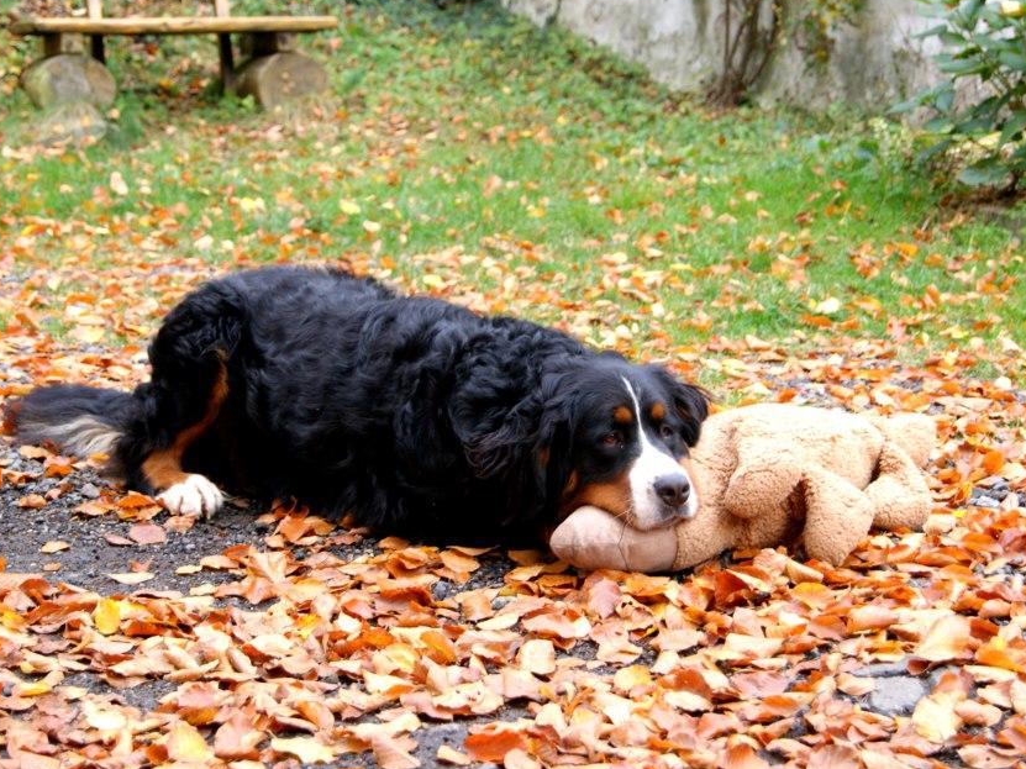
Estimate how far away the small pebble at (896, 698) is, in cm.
297.5
